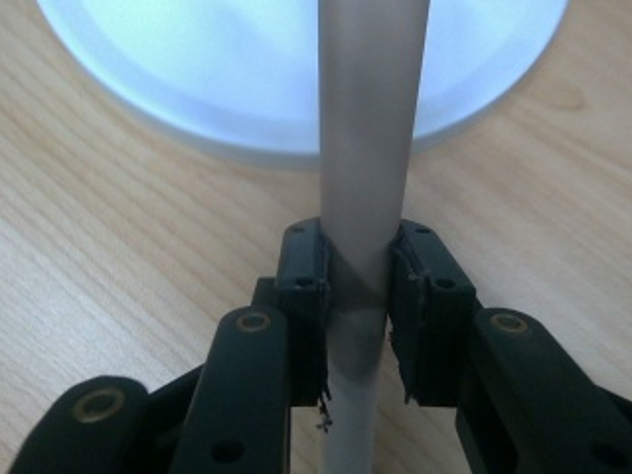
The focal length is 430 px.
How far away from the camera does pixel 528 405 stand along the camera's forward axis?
54 millimetres

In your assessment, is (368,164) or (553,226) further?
(553,226)

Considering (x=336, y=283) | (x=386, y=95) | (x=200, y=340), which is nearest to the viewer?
(x=386, y=95)

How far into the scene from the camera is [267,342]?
6.7cm

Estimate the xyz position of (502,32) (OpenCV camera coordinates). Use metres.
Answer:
(0.067, -0.073, 0.153)

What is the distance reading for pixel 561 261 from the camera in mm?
146

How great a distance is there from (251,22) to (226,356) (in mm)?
126

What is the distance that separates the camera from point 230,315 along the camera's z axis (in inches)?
2.91

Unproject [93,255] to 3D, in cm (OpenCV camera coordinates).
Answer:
(-7.2, 0.6, 13.7)

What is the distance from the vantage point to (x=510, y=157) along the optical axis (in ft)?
0.507

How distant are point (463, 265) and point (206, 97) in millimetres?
102

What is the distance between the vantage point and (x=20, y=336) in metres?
0.130

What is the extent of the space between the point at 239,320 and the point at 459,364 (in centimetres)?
4.0

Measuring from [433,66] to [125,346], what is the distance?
5.39 inches

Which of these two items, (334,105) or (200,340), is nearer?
(334,105)

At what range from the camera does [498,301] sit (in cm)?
14.1

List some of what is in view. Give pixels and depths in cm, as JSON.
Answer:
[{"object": "pale handle", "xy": [368, 149], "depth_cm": 7.4}]

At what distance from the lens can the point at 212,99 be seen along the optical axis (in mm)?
141
